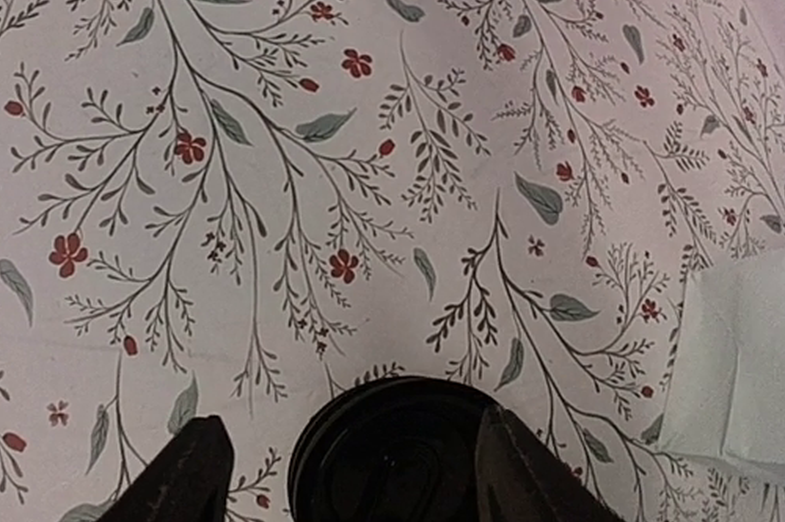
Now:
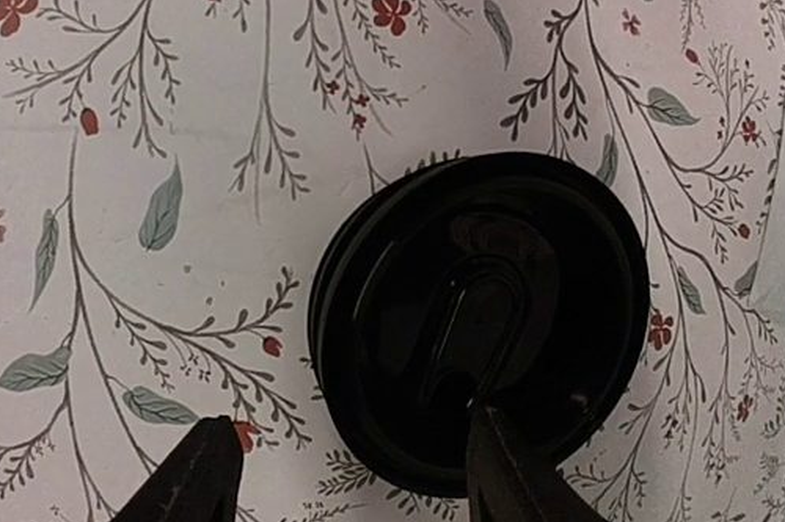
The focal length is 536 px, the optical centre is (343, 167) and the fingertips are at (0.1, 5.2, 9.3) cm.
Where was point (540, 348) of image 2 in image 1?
[456, 499]
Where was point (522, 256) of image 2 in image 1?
[435, 439]
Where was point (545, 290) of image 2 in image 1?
[456, 460]
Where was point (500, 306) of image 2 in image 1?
[421, 472]
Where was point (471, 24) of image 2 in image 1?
[404, 269]
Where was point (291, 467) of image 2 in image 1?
out of view
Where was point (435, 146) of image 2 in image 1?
[377, 361]
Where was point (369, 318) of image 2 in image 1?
[326, 480]
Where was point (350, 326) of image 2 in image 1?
[314, 486]
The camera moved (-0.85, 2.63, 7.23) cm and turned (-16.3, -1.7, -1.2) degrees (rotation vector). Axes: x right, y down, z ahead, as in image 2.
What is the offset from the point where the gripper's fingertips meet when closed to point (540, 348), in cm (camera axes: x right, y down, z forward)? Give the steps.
Match in image 1: (456, 499)
Lens distortion: significant, but it mostly cancels in the depth
Without the rotation = (456, 499) rotated by (16.3, 1.7, 1.2) degrees = (454, 319)
Shift in x = 454 - 540 = -86 px
Pixels from centre = 454 - 343 = 111 px
Depth = (focal length × move right - pixels from centre × move ahead) / shift = (536 × (-0.85) - 111 × 7.23) / (-86) = (-455.6 - 802.53) / (-86) = -1258.13 / (-86) = 14.6 cm
Right of the camera ≈ 5.9 cm
Down from the camera ≈ 5.5 cm
Offset = (right, down, depth) - fingertips = (5.9, 5.5, 14.6) - (0.1, 5.2, 9.3) = (5.8, 0.3, 5.3) cm
Is that point where the fingertips would close? no
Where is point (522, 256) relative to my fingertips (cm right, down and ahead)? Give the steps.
Match in image 1: (435, 439)
Lens distortion: significant, but it mostly cancels in the depth
Without the rotation = (435, 439) rotated by (16.3, 1.7, 1.2) degrees = (438, 270)
Shift in x = 438 - 522 = -84 px
Pixels from centre = 438 - 343 = 95 px
Depth = (focal length × move right - pixels from centre × move ahead) / shift = (536 × (-0.85) - 95 × 7.23) / (-84) = (-455.6 - 686.85) / (-84) = -1142.45 / (-84) = 13.6 cm
Right of the camera ≈ 4.8 cm
Down from the camera ≈ 2.4 cm
Offset = (right, down, depth) - fingertips = (4.8, 2.4, 13.6) - (0.1, 5.2, 9.3) = (4.7, -2.8, 4.3) cm
Is that point where the fingertips would close? no
